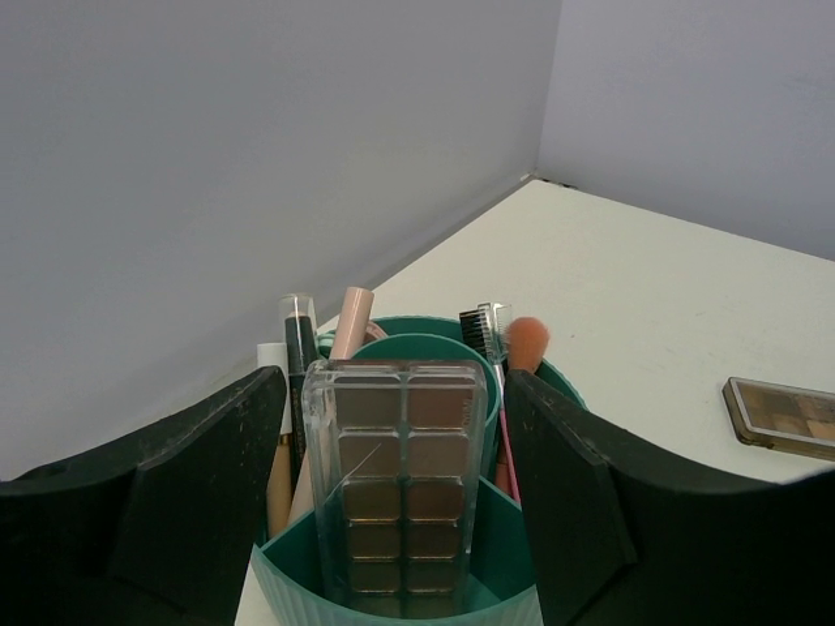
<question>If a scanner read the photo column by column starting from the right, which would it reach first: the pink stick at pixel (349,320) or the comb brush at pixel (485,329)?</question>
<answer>the comb brush</answer>
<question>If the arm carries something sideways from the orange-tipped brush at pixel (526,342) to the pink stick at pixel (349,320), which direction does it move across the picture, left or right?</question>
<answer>left</answer>
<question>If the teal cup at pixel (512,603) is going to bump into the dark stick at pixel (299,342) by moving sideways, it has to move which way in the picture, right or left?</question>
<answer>left</answer>
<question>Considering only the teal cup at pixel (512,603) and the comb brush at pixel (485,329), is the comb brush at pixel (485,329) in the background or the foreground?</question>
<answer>the background</answer>
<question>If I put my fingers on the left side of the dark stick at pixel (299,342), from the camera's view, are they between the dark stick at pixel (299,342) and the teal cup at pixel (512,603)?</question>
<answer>no</answer>
